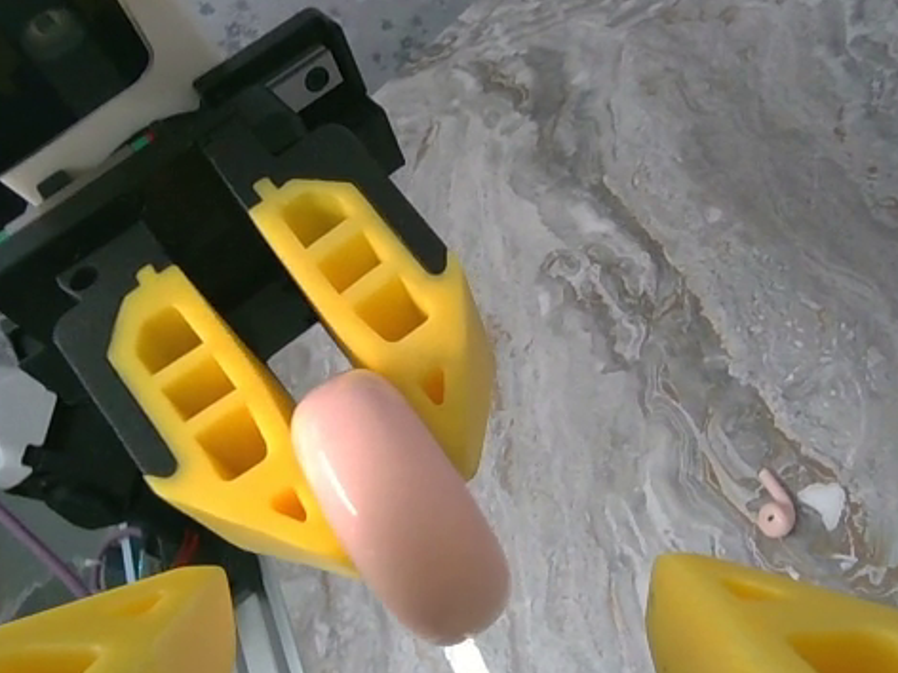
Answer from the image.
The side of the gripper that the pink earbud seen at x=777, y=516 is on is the right.
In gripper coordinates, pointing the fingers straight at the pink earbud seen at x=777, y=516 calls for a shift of 0.158 meters to the right and 0.162 meters down.
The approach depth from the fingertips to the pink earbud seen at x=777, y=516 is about 0.196 meters.
